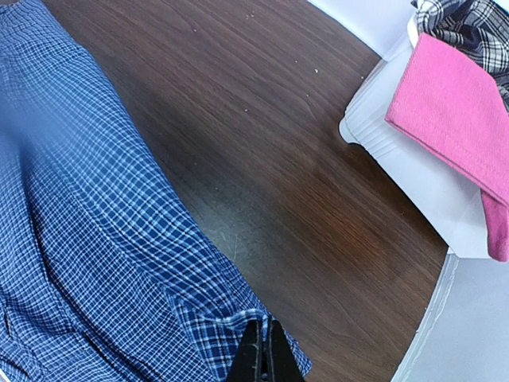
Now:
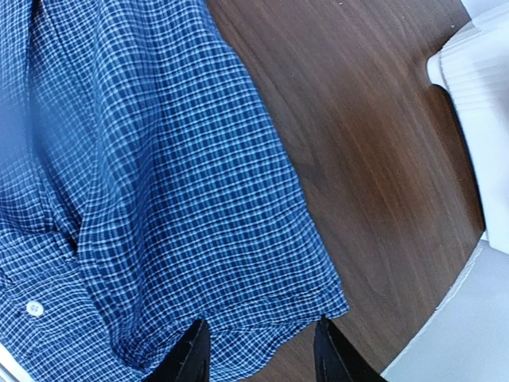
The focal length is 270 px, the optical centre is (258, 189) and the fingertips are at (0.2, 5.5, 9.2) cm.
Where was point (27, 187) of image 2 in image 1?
[49, 304]
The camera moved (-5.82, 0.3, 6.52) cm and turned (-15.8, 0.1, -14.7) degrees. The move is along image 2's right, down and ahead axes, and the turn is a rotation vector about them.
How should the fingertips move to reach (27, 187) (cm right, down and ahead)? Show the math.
In image 1: (49, 304)
Lens distortion: too large to triangulate
Depth by eye: about 12.9 cm
Right of the camera: about -14.8 cm
Down from the camera: about -0.1 cm
From the fingertips = (right, down, depth) - fingertips = (-14.8, -0.1, 12.9) - (0.2, 5.5, 9.2) = (-15.0, -5.6, 3.7) cm
Would the fingertips close on that exact spot? no
